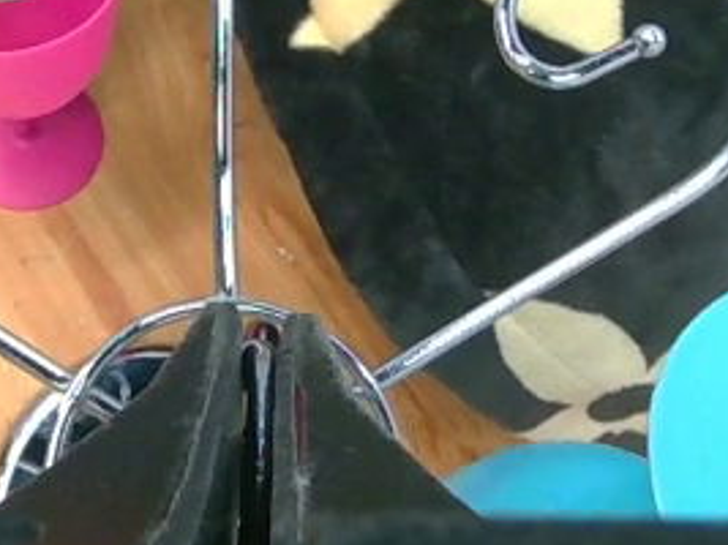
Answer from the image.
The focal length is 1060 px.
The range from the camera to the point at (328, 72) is 40 cm.
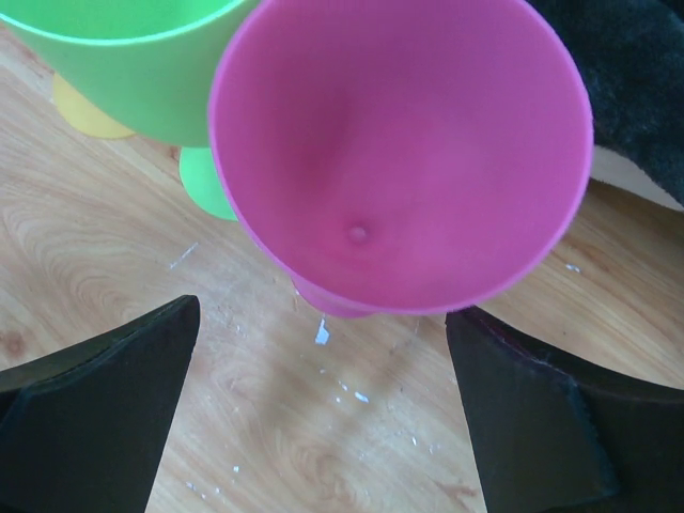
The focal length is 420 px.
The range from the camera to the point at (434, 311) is 8 cm.
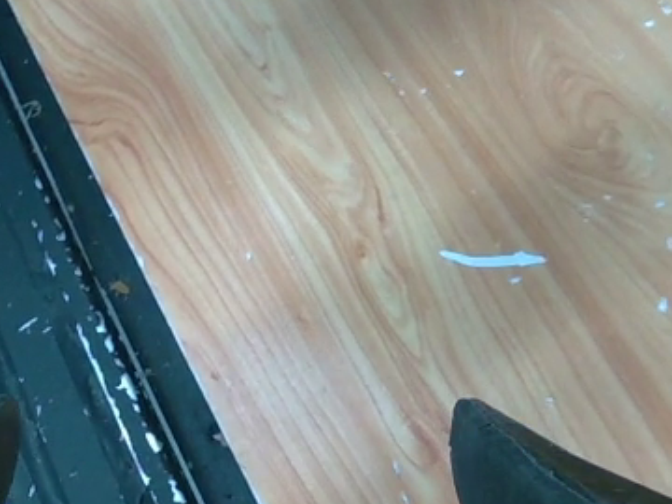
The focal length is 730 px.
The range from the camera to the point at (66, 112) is 30 cm.
